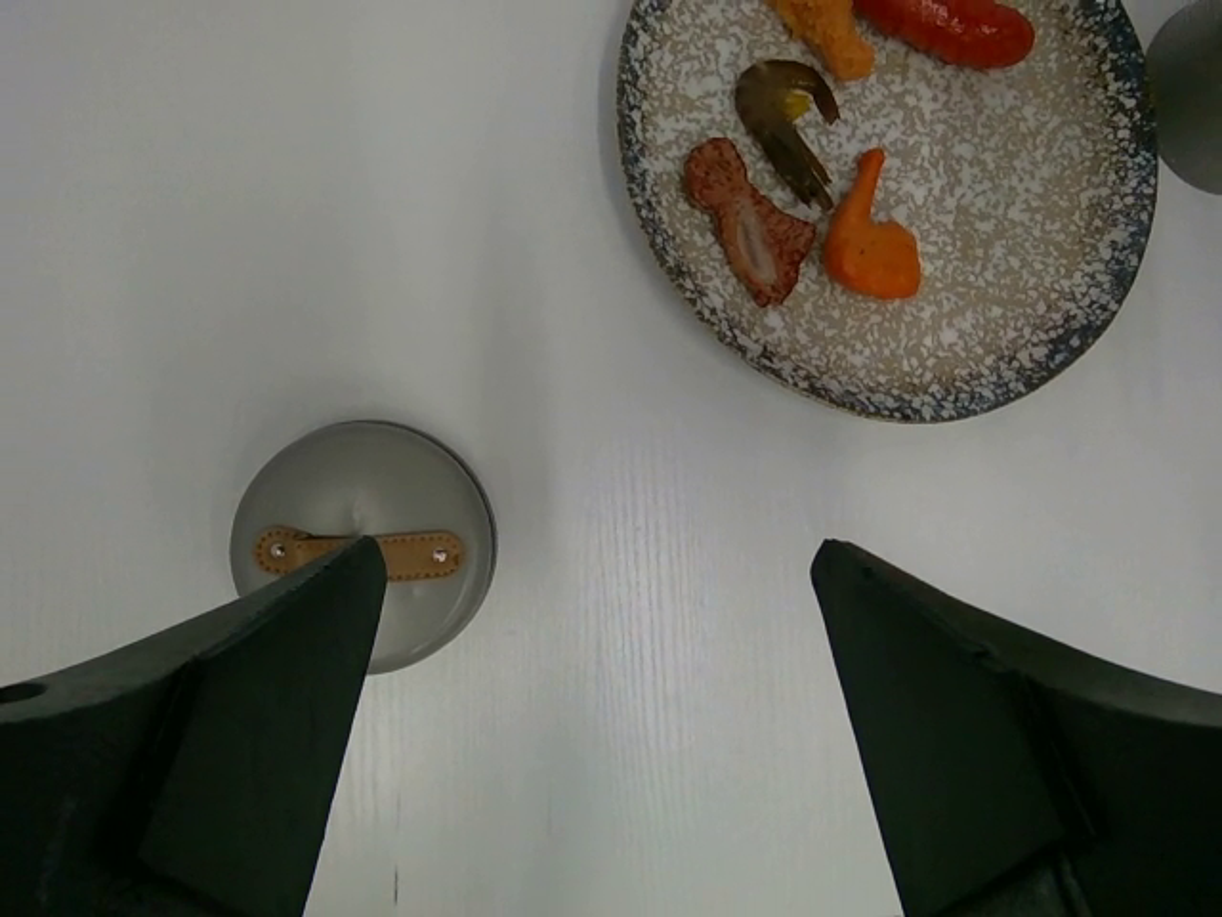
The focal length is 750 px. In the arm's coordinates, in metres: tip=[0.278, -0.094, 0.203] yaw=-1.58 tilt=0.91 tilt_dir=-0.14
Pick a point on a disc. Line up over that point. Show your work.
Disc: at (363, 476)
Where the gripper would land: (540, 520)
Gap right in the image ≈ -0.073 m
Gap up in the image ≈ 0.018 m
Image right, in the arm's axes = (cos(yaw), sin(yaw)) = (cos(-1.58), sin(-1.58)) = (-0.009, -1.000)
Image up, in the arm's axes = (-sin(yaw), cos(yaw)) = (1.000, -0.009)
Move = gap right · image right + gap up · image up = -0.073 · (-0.009, -1.000) + 0.018 · (1.000, -0.009) = (0.019, 0.073) m
New position = tip + move = (0.278, -0.094) + (0.019, 0.073) = (0.297, -0.021) m
Distance to move = √(0.019² + 0.073²) = 0.075 m
Already lined up (within 0.02 m)? 0.075 ≥ 0.02, so no
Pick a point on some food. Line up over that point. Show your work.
Food: at (766, 243)
Where the gripper would land: (540, 520)
Gap right in the image ≈ 0.101 m
Gap up in the image ≈ 0.127 m
Image right, in the arm's axes = (cos(yaw), sin(yaw)) = (cos(-1.58), sin(-1.58)) = (-0.009, -1.000)
Image up, in the arm's axes = (-sin(yaw), cos(yaw)) = (1.000, -0.009)
Move = gap right · image right + gap up · image up = 0.101 · (-0.009, -1.000) + 0.127 · (1.000, -0.009) = (0.126, -0.102) m
New position = tip + move = (0.278, -0.094) + (0.126, -0.102) = (0.404, -0.196) m
Distance to move = √(0.126² + (-0.102)²) = 0.162 m
Already lined up (within 0.02 m)? 0.162 ≥ 0.02, so no
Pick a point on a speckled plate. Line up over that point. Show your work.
Speckled plate: at (1020, 172)
Where the gripper would land: (540, 520)
Gap right in the image ≈ 0.236 m
Gap up in the image ≈ 0.174 m
Image right, in the arm's axes = (cos(yaw), sin(yaw)) = (cos(-1.58), sin(-1.58)) = (-0.009, -1.000)
Image up, in the arm's axes = (-sin(yaw), cos(yaw)) = (1.000, -0.009)
Move = gap right · image right + gap up · image up = 0.236 · (-0.009, -1.000) + 0.174 · (1.000, -0.009) = (0.172, -0.238) m
New position = tip + move = (0.278, -0.094) + (0.172, -0.238) = (0.450, -0.332) m
Distance to move = √(0.172² + (-0.238)²) = 0.294 m
Already lined up (within 0.02 m)? 0.294 ≥ 0.02, so no
